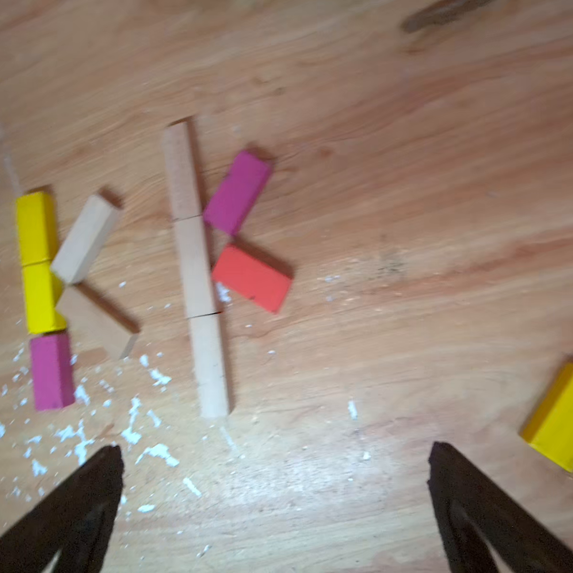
- Give the distance from the end effector fingertips to the small yellow block seen at x=565, y=424.
Options: 4.1 centimeters | 22.6 centimeters | 12.8 centimeters | 7.3 centimeters
- 22.6 centimeters
- Relative to my gripper, is the magenta block seen at x=227, y=209 on the left or the right?
Options: left | right
- left
- If we only count the gripper's forward direction, how far is the magenta block seen at x=227, y=209 from the fingertips?
Options: 19.4 centimeters | 174.3 centimeters | 83.8 centimeters | 40.3 centimeters
- 19.4 centimeters
